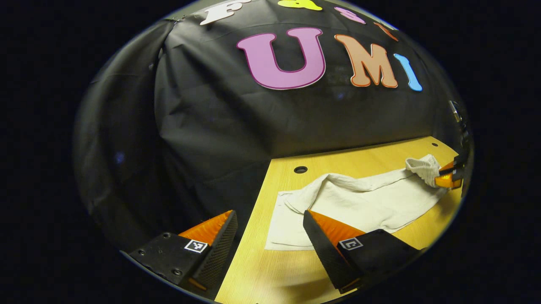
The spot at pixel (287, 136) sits 21.4 inches from the camera.
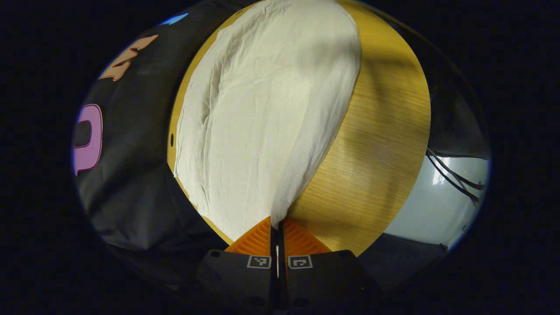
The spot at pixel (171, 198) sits 18.0 inches from the camera.
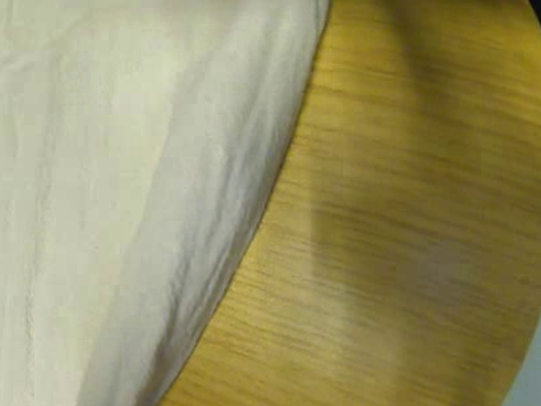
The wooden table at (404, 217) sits 4.1 inches from the camera.
